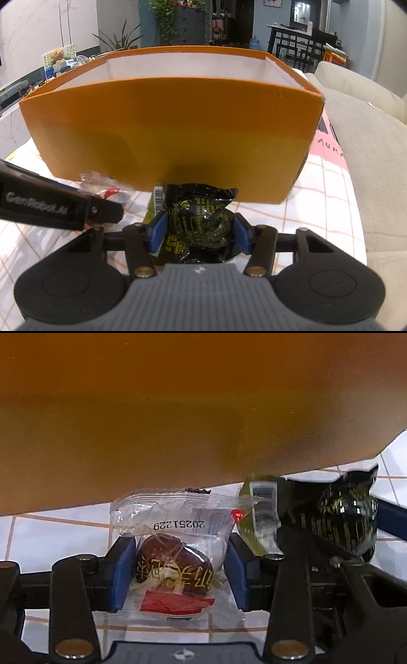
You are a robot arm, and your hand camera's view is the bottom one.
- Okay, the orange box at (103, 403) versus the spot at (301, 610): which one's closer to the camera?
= spot at (301, 610)
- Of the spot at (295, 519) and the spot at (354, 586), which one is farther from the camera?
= spot at (295, 519)
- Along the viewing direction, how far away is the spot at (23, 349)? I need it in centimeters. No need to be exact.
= 8
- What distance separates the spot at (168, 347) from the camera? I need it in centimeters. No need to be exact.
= 10
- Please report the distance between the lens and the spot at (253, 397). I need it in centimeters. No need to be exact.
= 13
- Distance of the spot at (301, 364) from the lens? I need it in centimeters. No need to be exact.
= 12
